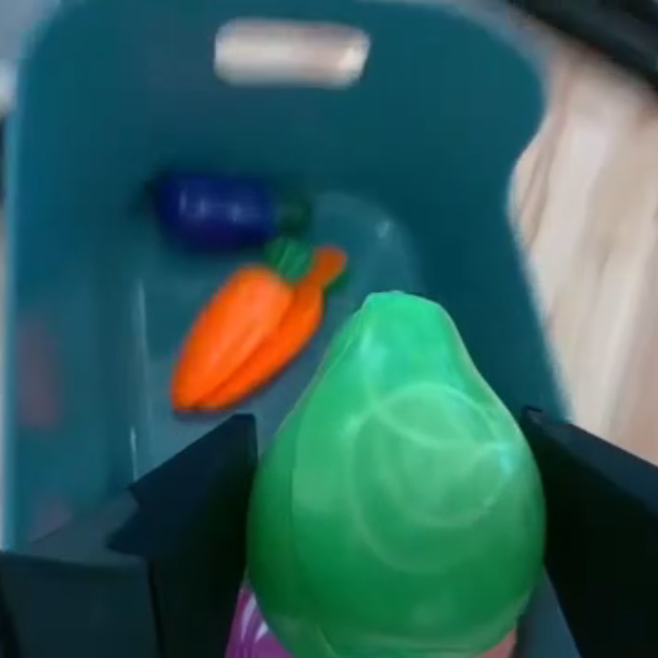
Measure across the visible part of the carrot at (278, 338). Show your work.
Actual span ~ 8.8 cm
Edge pixels: (228, 404), (344, 254)
Span in the image = sqrt((344 - 228)**2 + (404 - 254)**2) = 190 px
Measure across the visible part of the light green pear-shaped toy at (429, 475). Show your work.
Actual span ~ 3.9 cm
Edge pixels: (256, 475), (538, 475)
Span in the image = 538 - 256 = 282 px
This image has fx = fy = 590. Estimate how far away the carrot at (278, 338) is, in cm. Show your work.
Distance = focal length * actual span / span in the image = 590 * 8.8 / 190 = 27.3 cm
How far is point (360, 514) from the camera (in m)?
0.073
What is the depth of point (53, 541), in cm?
6.3
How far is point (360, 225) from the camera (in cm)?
31.2
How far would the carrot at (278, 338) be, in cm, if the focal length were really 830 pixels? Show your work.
Distance = focal length * actual span / span in the image = 830 * 8.8 / 190 = 38.4 cm
